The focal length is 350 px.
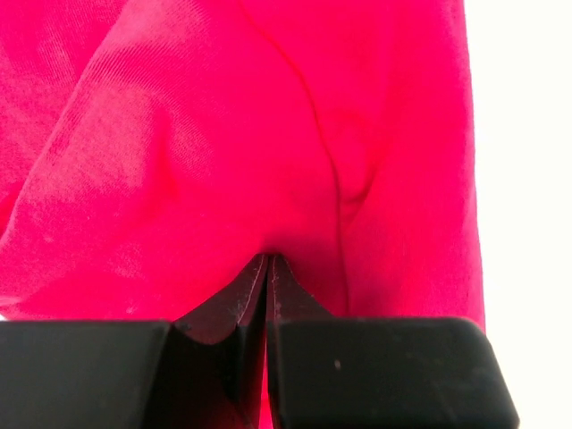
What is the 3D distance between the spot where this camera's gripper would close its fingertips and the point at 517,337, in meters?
0.122

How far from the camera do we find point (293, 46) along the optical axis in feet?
0.375

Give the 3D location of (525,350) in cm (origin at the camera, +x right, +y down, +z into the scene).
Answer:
(11.6, 6.2, 16.4)

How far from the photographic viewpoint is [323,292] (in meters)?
0.145

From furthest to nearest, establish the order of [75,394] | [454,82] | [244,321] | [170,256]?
[170,256] → [454,82] → [244,321] → [75,394]

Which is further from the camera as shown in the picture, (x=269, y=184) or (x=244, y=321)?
(x=269, y=184)

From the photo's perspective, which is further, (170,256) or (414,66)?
(170,256)

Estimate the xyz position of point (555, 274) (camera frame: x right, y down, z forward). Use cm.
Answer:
(11.7, 2.3, 14.8)

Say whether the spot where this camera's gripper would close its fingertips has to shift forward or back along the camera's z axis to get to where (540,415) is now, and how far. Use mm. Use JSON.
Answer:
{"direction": "forward", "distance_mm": 28}

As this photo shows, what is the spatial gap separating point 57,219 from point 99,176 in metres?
0.025

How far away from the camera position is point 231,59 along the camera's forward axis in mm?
114

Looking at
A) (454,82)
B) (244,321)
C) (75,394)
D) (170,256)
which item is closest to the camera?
(75,394)

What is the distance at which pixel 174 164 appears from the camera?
4.93 inches

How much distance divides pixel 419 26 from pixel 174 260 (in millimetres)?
118

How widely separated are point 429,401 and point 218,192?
106 millimetres

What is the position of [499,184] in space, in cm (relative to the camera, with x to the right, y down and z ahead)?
(8.4, -1.4, 13.4)

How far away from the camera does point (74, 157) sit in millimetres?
122

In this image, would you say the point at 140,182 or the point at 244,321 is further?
the point at 140,182

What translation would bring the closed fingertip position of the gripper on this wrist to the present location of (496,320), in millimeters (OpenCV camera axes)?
(103, 28, 7)

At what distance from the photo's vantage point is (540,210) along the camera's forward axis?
138 millimetres

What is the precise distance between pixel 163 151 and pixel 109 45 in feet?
0.123

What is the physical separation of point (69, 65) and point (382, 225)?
12.8 cm

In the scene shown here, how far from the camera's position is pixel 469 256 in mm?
130

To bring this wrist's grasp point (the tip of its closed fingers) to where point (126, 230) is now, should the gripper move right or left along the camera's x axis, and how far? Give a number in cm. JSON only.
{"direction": "left", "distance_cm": 5.4}

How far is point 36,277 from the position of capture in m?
0.138

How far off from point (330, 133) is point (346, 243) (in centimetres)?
4.2

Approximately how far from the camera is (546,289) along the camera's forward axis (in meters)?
0.151
